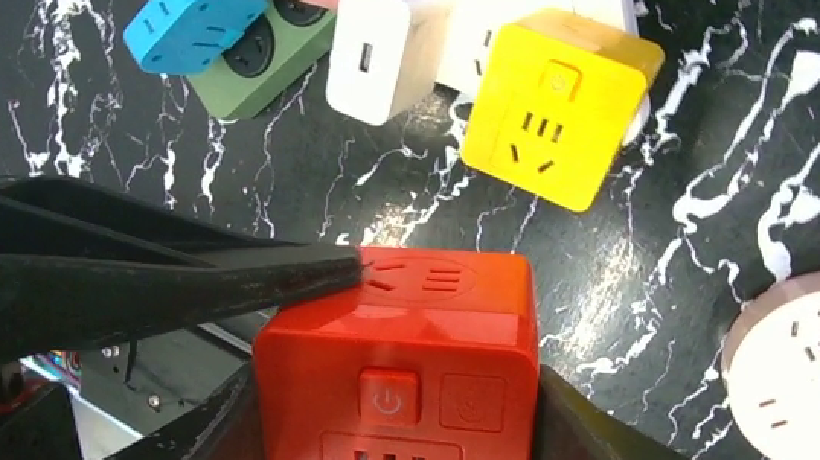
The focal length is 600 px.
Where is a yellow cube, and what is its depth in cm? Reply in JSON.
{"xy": [567, 76], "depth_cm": 21.9}
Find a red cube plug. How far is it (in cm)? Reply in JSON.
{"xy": [398, 381], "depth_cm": 11.7}
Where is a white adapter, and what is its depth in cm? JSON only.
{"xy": [805, 355], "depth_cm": 27.9}
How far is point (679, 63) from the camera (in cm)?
28.6
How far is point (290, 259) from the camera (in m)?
0.133
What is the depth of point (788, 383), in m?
0.285
